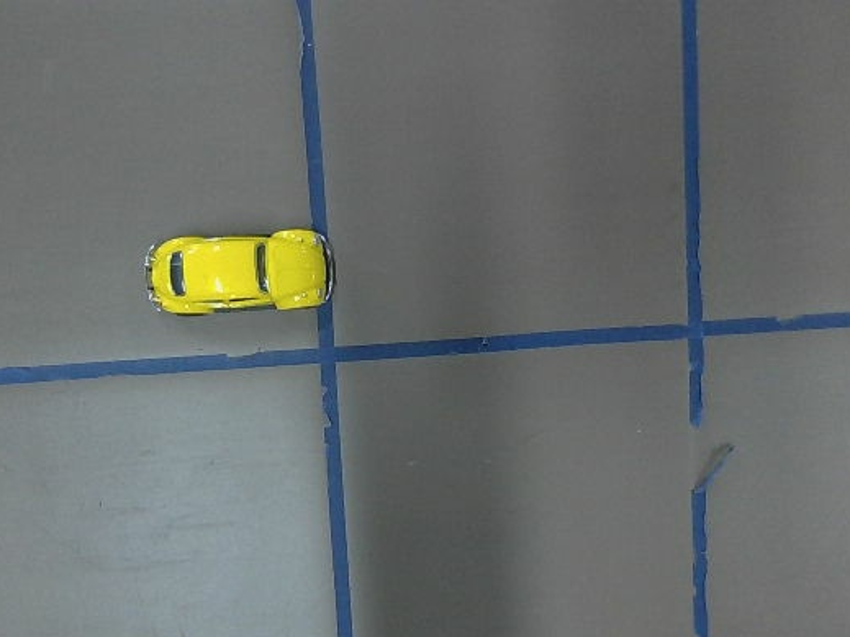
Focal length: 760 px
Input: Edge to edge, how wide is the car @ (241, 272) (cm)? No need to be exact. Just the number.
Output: 4
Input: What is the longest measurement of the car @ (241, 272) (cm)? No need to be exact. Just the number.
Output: 11
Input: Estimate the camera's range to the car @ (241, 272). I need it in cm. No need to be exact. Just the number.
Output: 44
